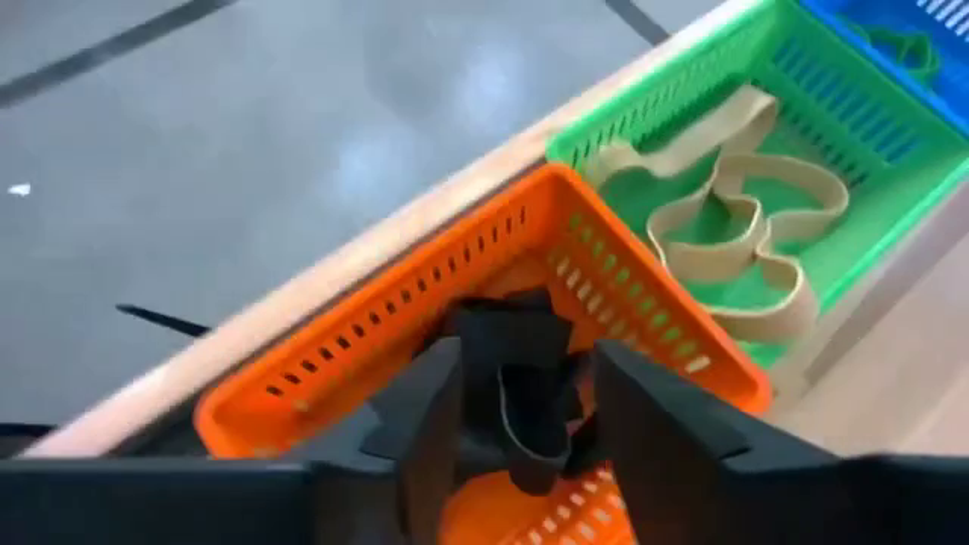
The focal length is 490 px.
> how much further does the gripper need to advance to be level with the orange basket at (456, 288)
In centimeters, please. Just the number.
9.1
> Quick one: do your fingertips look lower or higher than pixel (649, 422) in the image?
higher
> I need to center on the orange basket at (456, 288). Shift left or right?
left
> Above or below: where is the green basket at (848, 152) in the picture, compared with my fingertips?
above
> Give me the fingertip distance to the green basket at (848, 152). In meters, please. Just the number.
0.226
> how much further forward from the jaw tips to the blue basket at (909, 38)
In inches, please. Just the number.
8.5
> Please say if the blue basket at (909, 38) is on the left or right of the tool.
right
